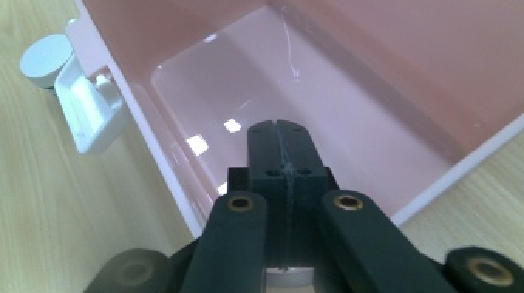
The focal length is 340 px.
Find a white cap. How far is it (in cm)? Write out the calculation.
Pixel: (45, 60)
Edges: (30, 79), (61, 34)
Size in the image = √((61 - 30)² + (79 - 34)²) = 55 px
Actual size ≈ 4.0 cm
Distance from the camera = focal length × actual size / size in the image = 340 × 4.0 / 55 = 24.7 cm
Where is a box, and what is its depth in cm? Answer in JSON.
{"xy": [398, 14], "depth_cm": 21.1}
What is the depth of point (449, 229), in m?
0.190
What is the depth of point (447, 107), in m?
0.211
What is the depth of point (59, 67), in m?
0.228
